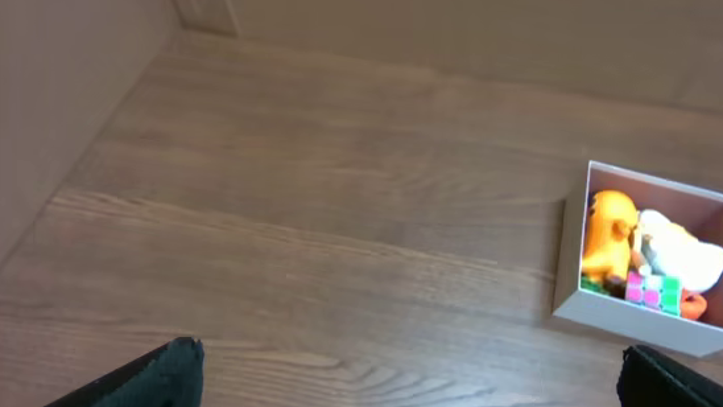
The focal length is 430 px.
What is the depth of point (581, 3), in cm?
64.6
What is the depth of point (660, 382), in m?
0.081
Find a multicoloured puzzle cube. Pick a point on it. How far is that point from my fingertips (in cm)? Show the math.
Where the fingertips would meet: at (411, 361), depth ~ 9.5 cm
Multicoloured puzzle cube: at (655, 291), depth ~ 51.3 cm
Ahead = object depth - fingertip depth = 51.3 - 9.5 = 41.8 cm
Right of the fingertips ~ 29.0 cm
Down from the fingertips ~ 6.5 cm
Distance = sqrt(ahead**2 + right**2 + down**2) = sqrt(41.8**2 + 29.0**2 + 6.5**2) = 51.3 cm
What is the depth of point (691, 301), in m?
0.547
